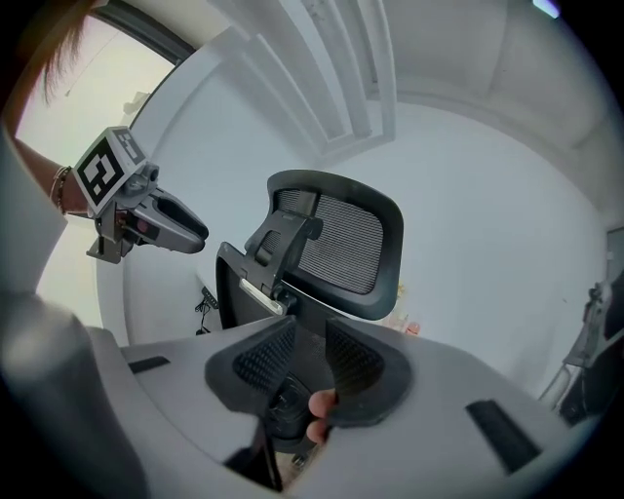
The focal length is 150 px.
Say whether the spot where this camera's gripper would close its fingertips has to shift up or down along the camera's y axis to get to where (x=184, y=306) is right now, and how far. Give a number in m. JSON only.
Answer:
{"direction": "down", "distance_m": 0.228}

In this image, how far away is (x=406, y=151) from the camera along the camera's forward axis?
0.75 meters

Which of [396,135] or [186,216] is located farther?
[396,135]

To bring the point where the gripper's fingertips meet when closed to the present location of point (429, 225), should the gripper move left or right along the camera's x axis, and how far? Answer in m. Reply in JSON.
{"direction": "right", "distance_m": 0.646}

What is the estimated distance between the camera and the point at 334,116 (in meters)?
0.80

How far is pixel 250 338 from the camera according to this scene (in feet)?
0.21

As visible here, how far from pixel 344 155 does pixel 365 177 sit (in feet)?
0.81

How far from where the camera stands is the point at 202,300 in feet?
1.97

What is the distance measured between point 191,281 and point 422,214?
1212 mm

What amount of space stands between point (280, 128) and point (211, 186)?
0.49 meters

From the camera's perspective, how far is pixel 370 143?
2.826 ft

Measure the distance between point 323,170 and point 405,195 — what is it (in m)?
0.59

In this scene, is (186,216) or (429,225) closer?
(186,216)

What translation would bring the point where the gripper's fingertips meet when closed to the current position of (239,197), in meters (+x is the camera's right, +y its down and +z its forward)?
(-0.353, -0.292, 0.552)

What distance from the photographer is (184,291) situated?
521mm

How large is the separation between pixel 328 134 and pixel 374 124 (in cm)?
35.9

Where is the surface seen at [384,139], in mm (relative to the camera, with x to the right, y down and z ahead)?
(488, -724, 816)

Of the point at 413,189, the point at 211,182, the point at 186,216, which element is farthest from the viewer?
the point at 413,189

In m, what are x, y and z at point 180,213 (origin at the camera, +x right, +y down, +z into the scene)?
(-0.206, -0.050, 0.182)

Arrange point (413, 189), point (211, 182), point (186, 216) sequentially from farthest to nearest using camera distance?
point (413, 189) > point (211, 182) > point (186, 216)

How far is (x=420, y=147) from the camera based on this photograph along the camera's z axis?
70.8 cm

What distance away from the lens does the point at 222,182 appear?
56.2 centimetres

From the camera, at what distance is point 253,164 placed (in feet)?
2.12

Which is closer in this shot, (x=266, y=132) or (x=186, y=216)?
(x=186, y=216)

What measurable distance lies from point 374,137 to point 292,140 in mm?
576

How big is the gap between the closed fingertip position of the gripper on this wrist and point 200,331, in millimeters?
849

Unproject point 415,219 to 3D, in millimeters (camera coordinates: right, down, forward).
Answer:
(573, -147, 717)
